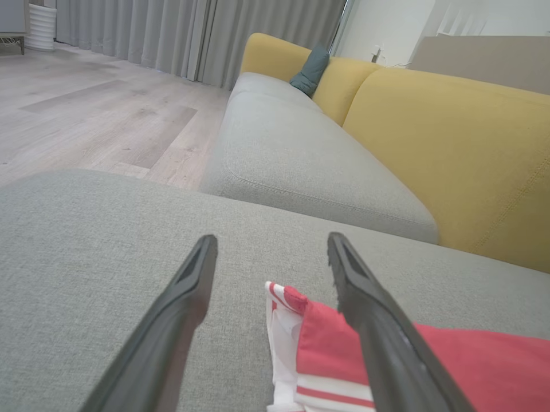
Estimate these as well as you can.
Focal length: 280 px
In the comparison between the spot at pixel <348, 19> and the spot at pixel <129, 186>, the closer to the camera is the spot at pixel <129, 186>.
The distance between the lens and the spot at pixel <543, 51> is 0.9 m.
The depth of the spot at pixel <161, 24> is 3.1 m.
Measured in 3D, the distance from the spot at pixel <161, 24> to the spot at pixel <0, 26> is 1.6 m.
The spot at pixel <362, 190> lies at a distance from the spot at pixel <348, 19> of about 3.0 m.
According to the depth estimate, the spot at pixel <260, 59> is 2.5 m from the camera.
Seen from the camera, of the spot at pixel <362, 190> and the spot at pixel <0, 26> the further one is the spot at pixel <0, 26>.
